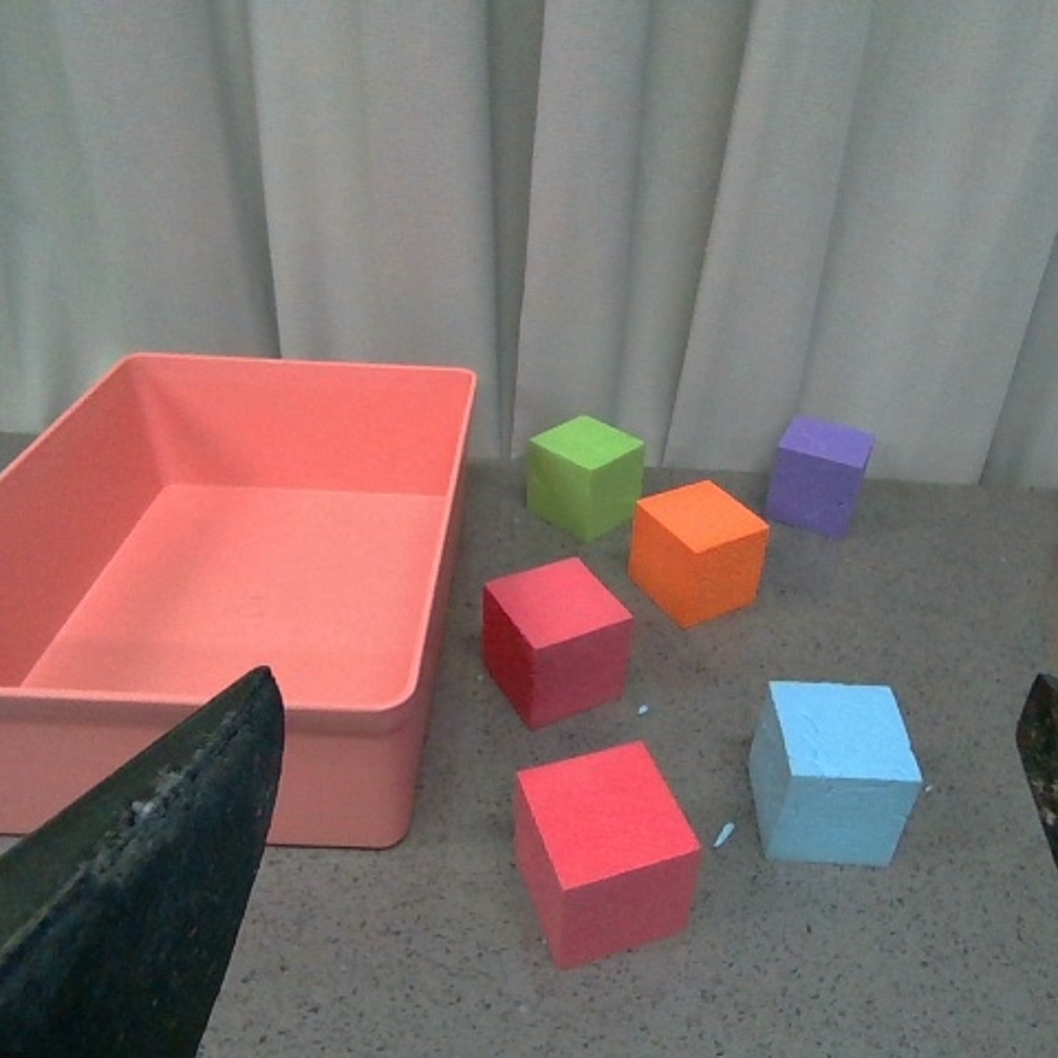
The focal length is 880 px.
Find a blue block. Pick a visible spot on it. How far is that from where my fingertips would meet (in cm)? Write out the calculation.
Where the fingertips would meet: pixel (652, 701), depth ~ 10.2 cm
Blue block: pixel (834, 768), depth ~ 38.6 cm
Ahead = object depth - fingertip depth = 38.6 - 10.2 = 28.4 cm
Right of the fingertips ~ 10.9 cm
Down from the fingertips ~ 8.1 cm
Total distance = sqrt(ahead**2 + right**2 + down**2) = sqrt(28.4**2 + 10.9**2 + 8.1**2) = 31.5 cm
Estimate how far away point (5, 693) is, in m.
0.35
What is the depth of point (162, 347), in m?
0.68
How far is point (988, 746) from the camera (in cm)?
49.0
